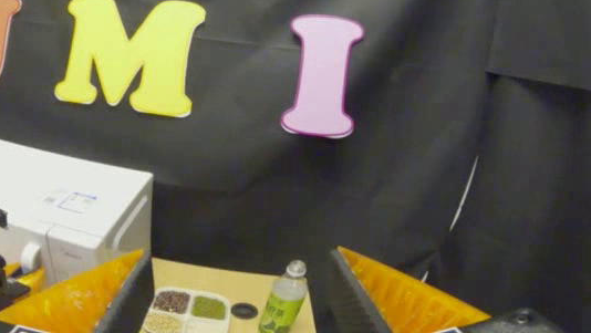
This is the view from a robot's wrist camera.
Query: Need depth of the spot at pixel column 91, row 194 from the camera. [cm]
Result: Its depth is about 53 centimetres.
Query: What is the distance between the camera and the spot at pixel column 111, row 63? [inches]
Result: Close to 29 inches.
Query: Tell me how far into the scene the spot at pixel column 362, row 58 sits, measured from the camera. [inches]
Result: Close to 31 inches.
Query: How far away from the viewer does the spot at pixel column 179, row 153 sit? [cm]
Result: Around 82 centimetres.
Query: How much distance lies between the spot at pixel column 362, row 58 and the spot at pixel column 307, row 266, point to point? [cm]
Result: My estimate is 64 centimetres.
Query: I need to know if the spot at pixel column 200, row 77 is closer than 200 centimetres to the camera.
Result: yes
